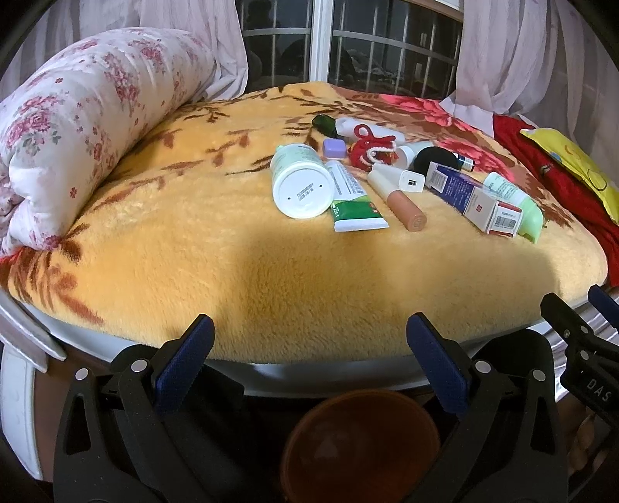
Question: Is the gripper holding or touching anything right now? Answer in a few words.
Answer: No, nothing

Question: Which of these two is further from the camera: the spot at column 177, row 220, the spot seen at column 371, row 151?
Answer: The spot seen at column 371, row 151

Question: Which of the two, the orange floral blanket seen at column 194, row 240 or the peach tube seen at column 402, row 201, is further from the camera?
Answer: The peach tube

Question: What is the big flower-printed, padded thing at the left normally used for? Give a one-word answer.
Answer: Sleeping

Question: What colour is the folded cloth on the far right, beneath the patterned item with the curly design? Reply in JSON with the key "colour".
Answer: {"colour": "red"}

